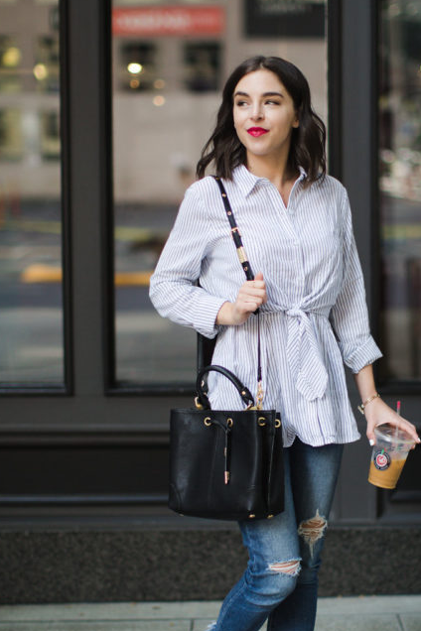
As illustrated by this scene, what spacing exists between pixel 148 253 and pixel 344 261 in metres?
4.35

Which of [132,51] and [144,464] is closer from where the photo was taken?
[144,464]

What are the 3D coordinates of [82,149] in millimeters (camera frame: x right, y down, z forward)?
(-523, -683, 4462)

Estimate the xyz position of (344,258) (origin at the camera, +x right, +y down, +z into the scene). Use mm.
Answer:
(411, -176, 3308)

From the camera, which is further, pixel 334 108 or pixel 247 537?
pixel 334 108

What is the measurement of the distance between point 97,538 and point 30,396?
66 cm

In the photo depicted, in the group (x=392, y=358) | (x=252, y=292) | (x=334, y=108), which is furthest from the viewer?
(x=392, y=358)

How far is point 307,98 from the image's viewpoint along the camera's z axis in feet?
10.5

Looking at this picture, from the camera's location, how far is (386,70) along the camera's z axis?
31.6 feet

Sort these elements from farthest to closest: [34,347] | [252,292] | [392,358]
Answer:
[392,358], [34,347], [252,292]

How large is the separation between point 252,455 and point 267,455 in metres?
0.04

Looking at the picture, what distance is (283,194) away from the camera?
321 centimetres

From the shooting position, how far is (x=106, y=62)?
444 cm

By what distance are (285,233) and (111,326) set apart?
1601mm

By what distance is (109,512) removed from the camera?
4569mm

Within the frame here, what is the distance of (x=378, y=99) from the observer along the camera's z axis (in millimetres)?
4473

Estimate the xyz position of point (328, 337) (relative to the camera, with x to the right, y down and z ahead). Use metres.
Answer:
(0.35, 0.07, 3.21)

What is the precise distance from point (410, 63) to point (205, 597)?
6.29 metres

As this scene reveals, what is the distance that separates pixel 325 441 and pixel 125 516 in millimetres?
1733

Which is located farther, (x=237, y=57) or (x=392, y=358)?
(x=237, y=57)

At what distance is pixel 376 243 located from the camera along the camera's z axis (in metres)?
4.45

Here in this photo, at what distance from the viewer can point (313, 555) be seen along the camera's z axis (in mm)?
3205

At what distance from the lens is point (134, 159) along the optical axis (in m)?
10.7
